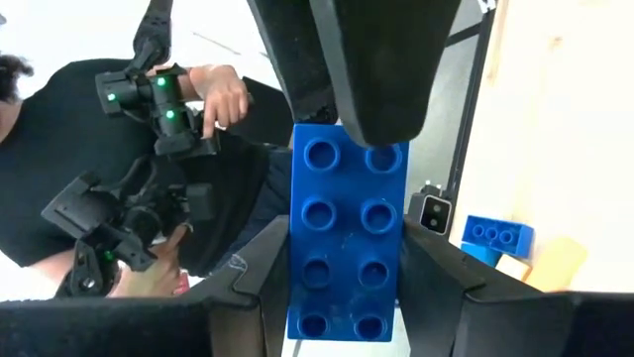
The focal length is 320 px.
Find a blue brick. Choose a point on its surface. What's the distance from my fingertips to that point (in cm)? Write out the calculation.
Where the fingertips would meet: at (347, 232), depth ≈ 10.9 cm
Blue brick: at (349, 178), depth ≈ 9.1 cm
Ahead = object depth - fingertip depth = 9.1 - 10.9 = -1.8 cm
Right of the fingertips ≈ -0.1 cm
Down from the fingertips ≈ -1.8 cm
Straight-line distance = √(ahead² + right² + down²) = √((-1.8)² + (-0.1)² + (-1.8)²) = 2.5 cm
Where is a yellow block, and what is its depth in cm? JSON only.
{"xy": [560, 261], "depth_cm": 29.7}
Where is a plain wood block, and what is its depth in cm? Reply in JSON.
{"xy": [511, 263], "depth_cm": 32.0}
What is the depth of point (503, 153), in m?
0.383
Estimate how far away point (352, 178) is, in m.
0.091
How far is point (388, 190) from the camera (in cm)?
9.2
